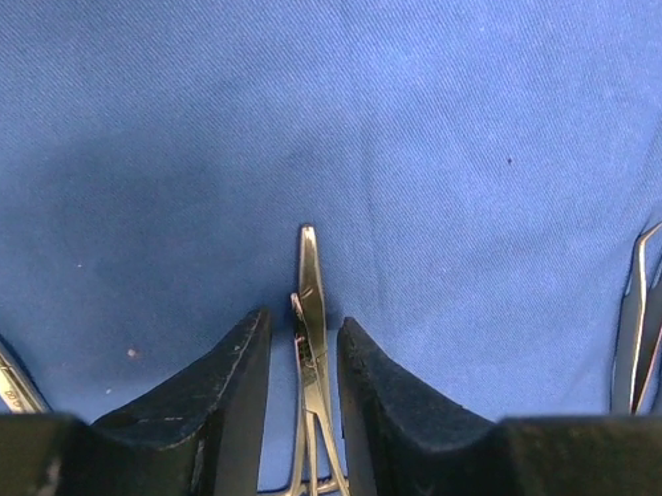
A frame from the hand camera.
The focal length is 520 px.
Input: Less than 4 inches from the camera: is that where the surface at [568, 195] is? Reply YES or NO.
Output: NO.
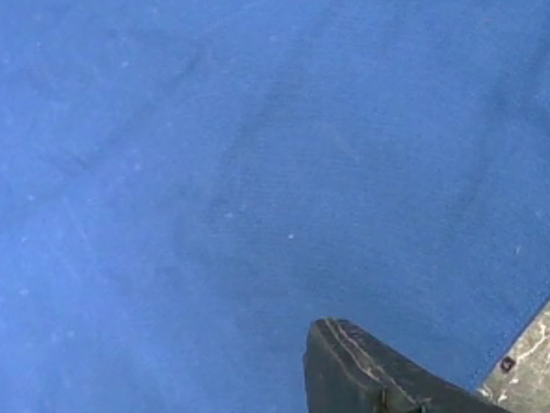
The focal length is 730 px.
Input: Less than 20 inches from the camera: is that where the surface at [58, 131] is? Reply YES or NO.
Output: YES.
